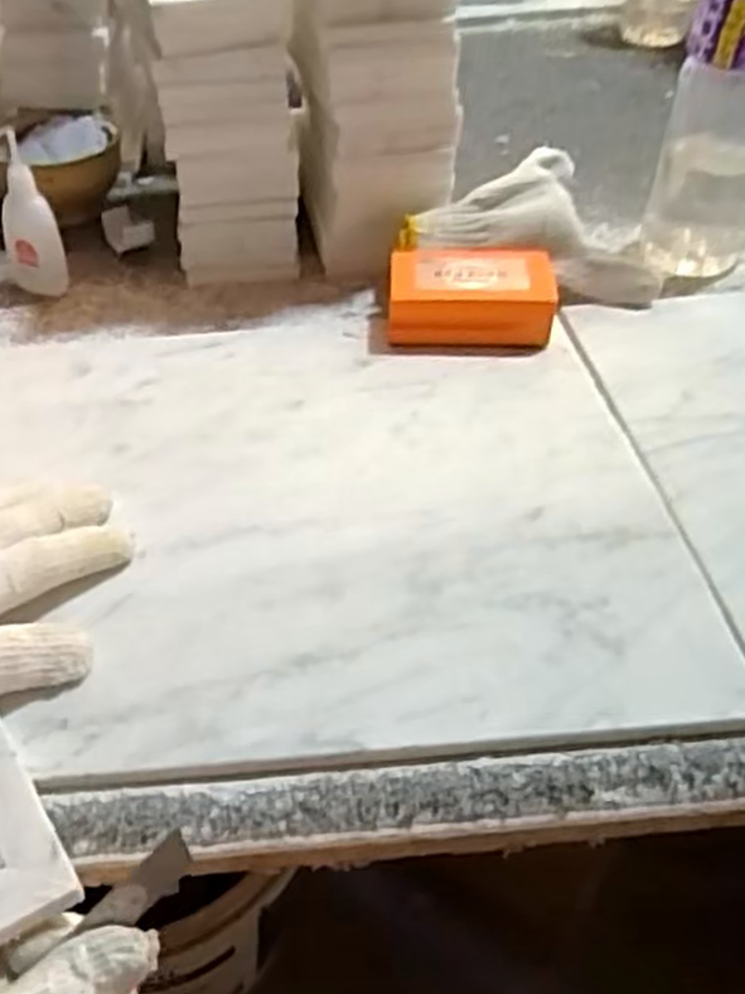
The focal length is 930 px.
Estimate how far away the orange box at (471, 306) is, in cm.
54.4
